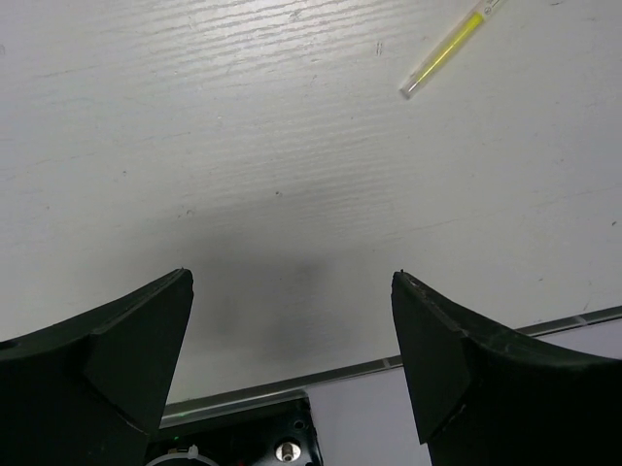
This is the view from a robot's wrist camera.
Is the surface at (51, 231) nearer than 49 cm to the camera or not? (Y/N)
Y
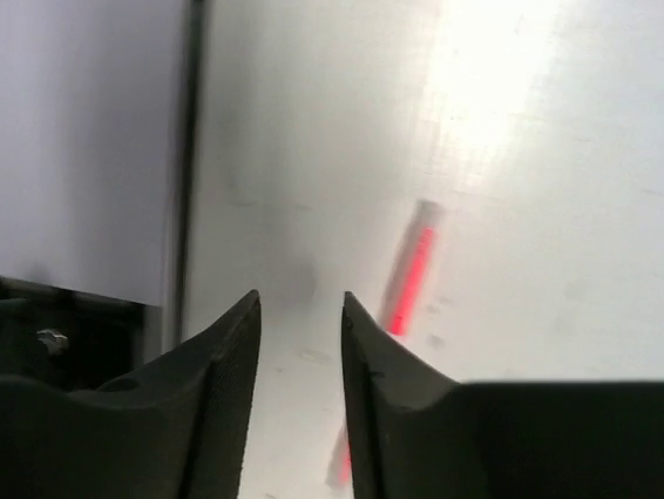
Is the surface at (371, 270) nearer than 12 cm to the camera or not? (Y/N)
N
